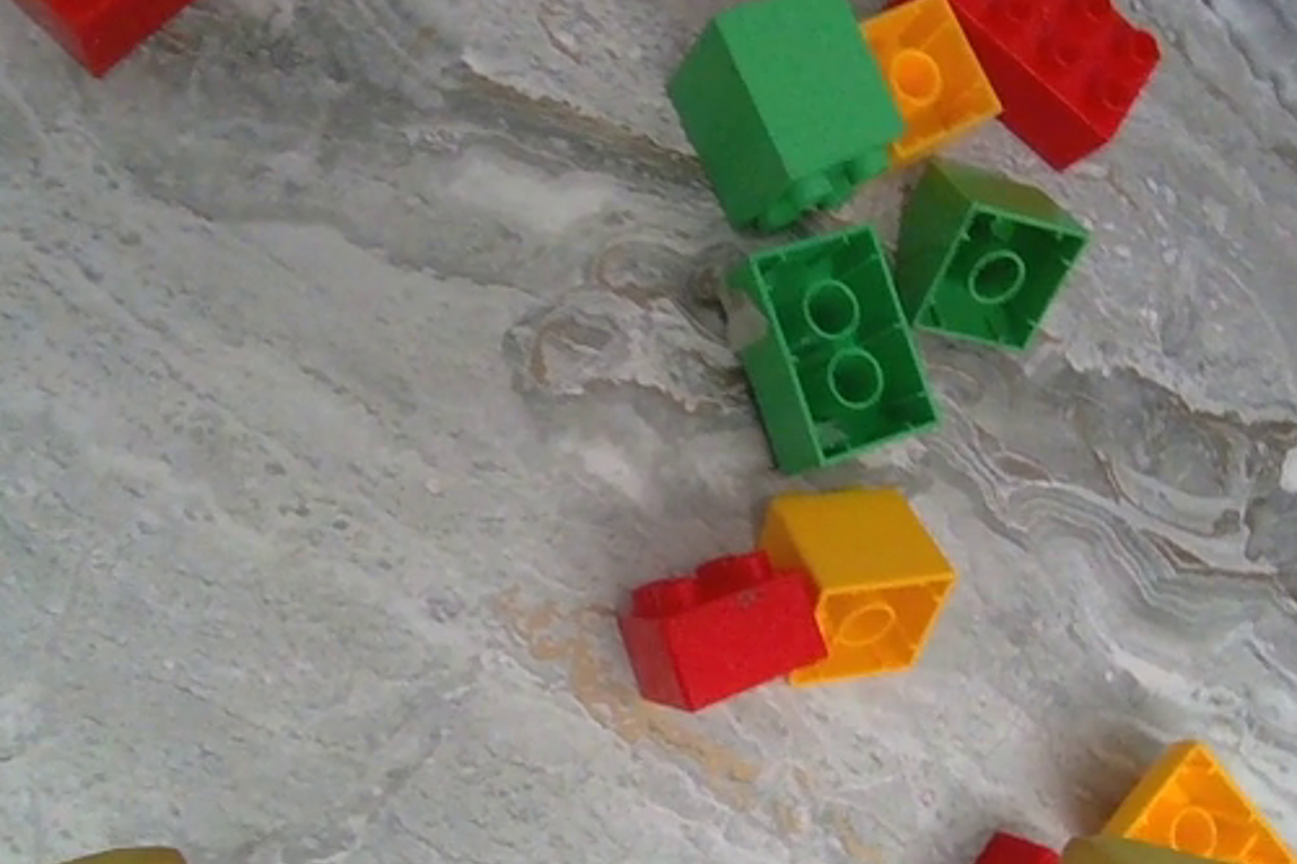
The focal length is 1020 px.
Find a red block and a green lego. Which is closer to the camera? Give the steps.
Red block: at (1067, 63), depth ≈ 24.8 cm
Green lego: at (779, 94), depth ≈ 21.3 cm
Compare the depths: 21.3 < 24.8
Closer to the camera: green lego
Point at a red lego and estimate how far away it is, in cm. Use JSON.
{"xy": [709, 634], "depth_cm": 19.8}
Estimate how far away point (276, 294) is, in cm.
21.4
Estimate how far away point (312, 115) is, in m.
0.219
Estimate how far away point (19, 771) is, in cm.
19.3
